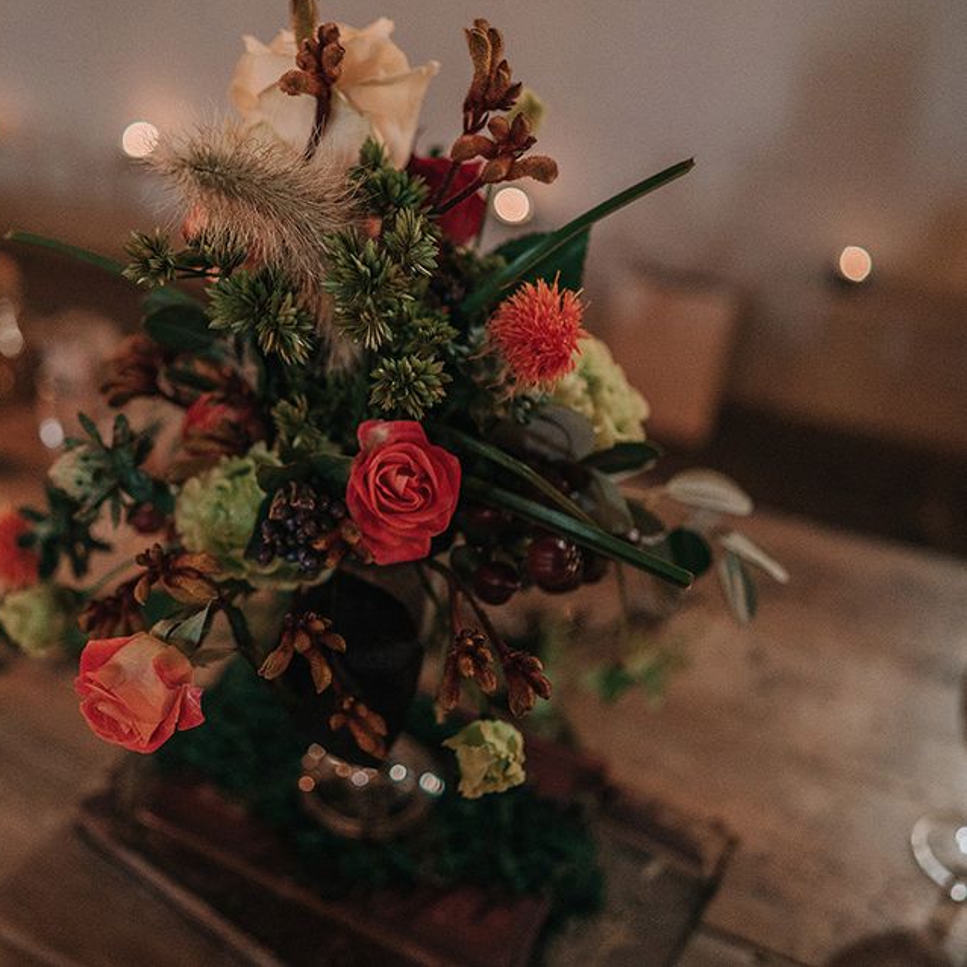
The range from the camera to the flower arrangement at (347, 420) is 615 mm.
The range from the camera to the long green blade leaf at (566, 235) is 582 mm.
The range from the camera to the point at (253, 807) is 738 mm.
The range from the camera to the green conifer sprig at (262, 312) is 548 mm.
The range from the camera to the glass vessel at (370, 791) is 747 mm.
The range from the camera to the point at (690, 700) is 850 mm.
